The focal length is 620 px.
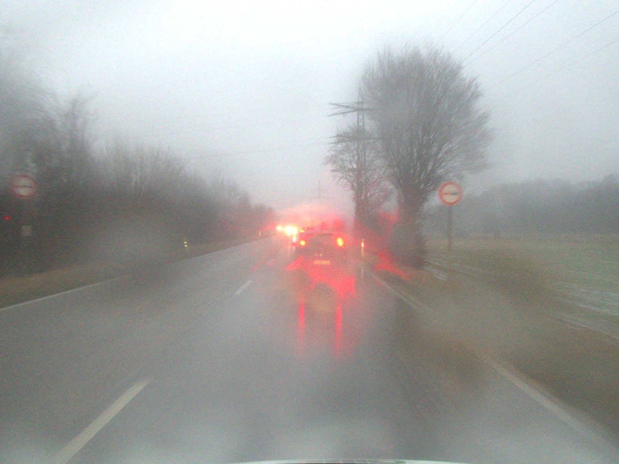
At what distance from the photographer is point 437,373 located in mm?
15492

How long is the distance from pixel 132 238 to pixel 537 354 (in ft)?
108

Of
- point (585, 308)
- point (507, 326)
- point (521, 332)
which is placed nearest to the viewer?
point (521, 332)

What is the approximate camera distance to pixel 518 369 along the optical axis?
723cm

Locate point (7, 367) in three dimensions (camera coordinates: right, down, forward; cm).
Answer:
(-334, 142, 699)

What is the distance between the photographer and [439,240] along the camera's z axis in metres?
15.4

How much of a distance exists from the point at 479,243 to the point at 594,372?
345 inches

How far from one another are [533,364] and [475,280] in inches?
316

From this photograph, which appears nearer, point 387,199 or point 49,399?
point 49,399

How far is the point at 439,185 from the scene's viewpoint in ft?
50.7

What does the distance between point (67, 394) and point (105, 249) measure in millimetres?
25406

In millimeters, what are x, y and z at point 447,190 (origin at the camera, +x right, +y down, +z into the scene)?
(3423, -985, 15422)

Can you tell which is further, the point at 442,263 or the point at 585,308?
the point at 585,308

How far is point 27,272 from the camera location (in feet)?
71.4

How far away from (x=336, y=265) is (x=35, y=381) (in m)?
12.3

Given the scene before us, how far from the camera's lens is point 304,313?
1830 centimetres

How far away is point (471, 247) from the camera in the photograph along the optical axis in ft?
49.8

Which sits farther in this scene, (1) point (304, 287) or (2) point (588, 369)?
(1) point (304, 287)

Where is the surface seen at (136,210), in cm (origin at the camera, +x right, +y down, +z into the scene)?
(-1207, -144, 4398)

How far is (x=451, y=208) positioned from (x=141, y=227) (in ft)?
106

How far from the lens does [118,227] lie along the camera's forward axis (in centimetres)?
3426

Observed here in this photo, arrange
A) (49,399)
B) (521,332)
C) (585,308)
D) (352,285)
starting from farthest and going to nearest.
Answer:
(585,308)
(352,285)
(521,332)
(49,399)

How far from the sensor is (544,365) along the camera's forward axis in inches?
278
